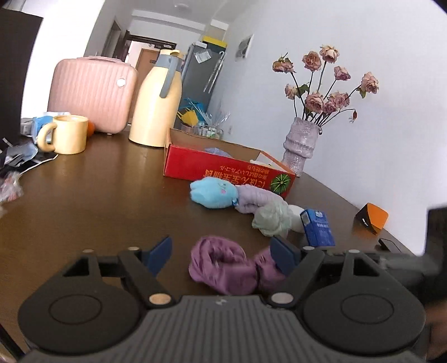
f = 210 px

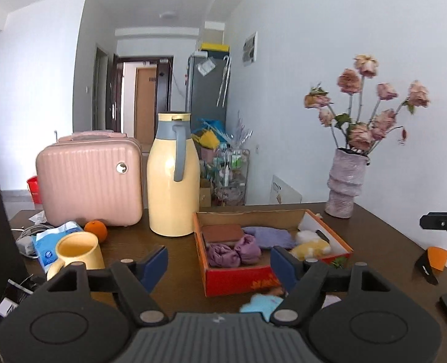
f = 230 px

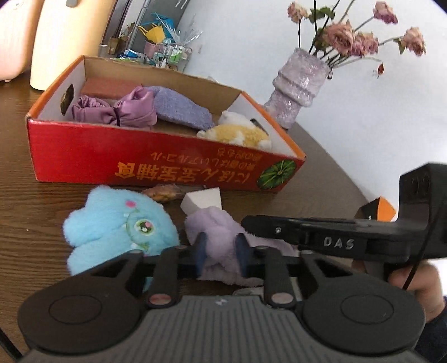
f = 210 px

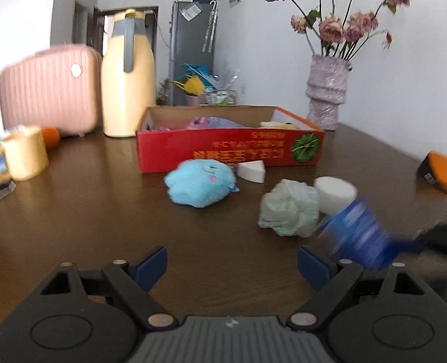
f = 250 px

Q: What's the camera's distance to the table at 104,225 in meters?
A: 0.259 m
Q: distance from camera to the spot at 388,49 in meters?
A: 0.608 m
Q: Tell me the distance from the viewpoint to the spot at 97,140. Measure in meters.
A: 0.542 m
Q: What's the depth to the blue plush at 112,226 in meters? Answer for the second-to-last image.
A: 0.125 m
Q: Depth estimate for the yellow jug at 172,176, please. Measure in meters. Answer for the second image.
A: 0.525 m
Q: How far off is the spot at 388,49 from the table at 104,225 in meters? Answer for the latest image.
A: 0.936 m
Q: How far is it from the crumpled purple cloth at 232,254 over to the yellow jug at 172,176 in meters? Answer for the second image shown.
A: 0.223 m
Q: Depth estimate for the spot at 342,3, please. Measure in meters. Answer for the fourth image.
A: 0.750 m
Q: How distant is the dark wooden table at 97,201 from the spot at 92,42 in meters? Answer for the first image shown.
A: 3.031 m
